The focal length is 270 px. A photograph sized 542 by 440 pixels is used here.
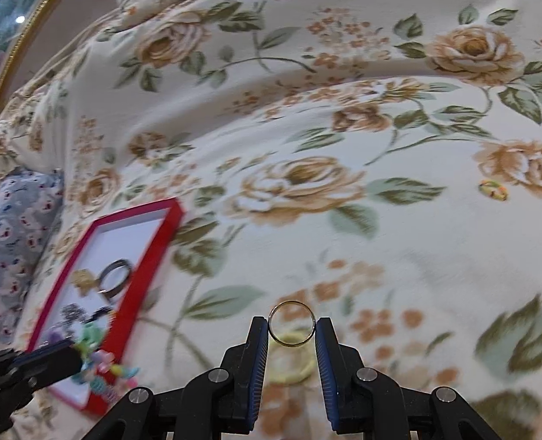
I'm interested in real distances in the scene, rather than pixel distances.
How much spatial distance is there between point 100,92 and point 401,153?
643 mm

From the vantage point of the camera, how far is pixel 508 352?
93mm

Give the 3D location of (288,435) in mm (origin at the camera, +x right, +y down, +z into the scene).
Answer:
(8, 122, 116)

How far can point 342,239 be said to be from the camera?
0.21 meters

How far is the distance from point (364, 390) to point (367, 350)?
0.279ft

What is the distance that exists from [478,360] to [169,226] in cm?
34.4

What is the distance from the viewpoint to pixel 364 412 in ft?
0.19

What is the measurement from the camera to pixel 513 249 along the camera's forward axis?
5.30 inches

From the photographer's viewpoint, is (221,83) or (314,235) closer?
(314,235)

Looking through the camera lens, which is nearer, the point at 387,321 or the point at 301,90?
the point at 387,321

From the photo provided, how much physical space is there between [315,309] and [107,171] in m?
0.62

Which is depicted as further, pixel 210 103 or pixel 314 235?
pixel 210 103

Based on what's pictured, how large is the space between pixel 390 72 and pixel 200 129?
0.38 metres

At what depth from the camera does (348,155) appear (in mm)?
295

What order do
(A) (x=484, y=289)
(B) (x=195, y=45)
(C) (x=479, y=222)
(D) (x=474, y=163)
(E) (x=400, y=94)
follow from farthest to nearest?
(B) (x=195, y=45) > (E) (x=400, y=94) > (D) (x=474, y=163) > (C) (x=479, y=222) > (A) (x=484, y=289)

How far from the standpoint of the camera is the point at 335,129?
35.1 centimetres

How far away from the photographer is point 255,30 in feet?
1.34

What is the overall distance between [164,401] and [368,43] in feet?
1.70

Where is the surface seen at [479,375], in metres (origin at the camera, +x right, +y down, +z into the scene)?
(0.116, 0.082, 0.094)

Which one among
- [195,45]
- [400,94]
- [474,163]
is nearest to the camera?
[474,163]

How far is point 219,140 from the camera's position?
0.46 m

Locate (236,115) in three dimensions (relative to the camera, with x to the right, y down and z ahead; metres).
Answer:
(-0.069, -0.205, 0.493)

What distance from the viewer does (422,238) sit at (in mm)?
179
